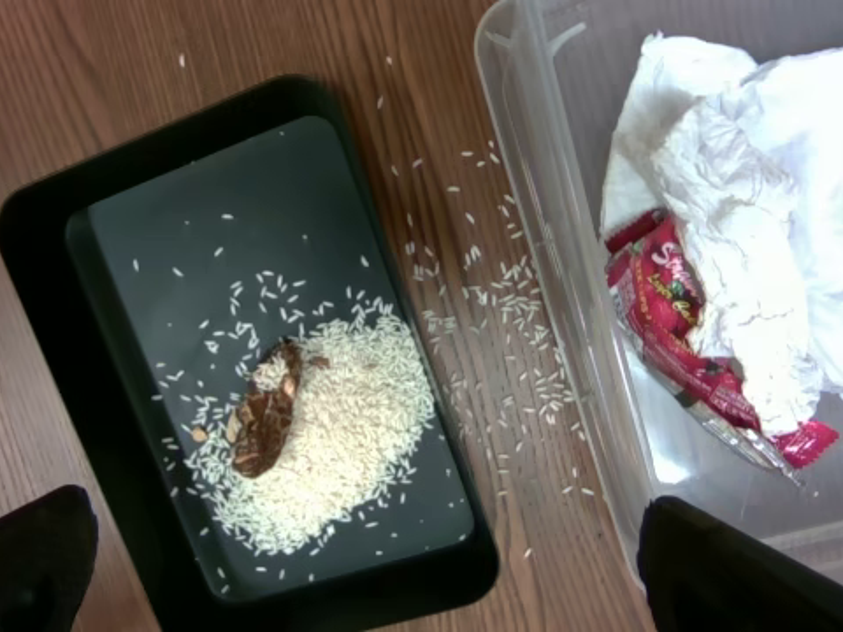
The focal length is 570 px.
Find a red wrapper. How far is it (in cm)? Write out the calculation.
Position in the image: (652, 280)
Opposite edges: (616, 234), (794, 468)
Size in pixels = √((794 - 616)² + (468 - 234)²) = 294 px
True size ≈ 13.0 cm
Distance from the camera = focal length · true size / size in pixels = 570 · 13.0 / 294 = 25.2 cm
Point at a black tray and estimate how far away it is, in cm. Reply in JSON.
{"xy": [253, 160], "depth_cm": 30.1}
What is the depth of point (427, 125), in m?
0.292
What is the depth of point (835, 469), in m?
0.291
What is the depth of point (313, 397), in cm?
30.9
